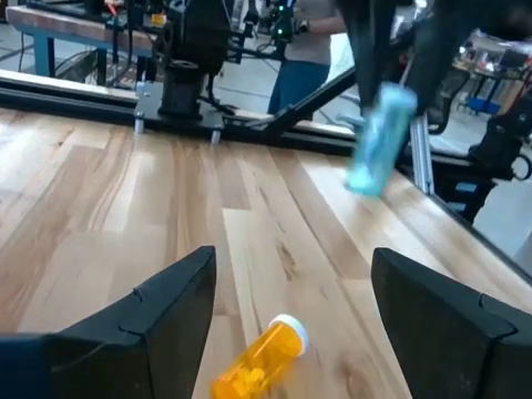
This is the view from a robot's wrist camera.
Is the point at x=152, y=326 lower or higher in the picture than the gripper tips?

lower

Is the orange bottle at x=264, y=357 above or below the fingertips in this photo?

below

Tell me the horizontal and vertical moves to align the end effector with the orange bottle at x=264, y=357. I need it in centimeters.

left 1.3 centimetres and down 10.1 centimetres

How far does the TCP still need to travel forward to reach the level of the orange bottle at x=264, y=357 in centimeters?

6.9 centimetres

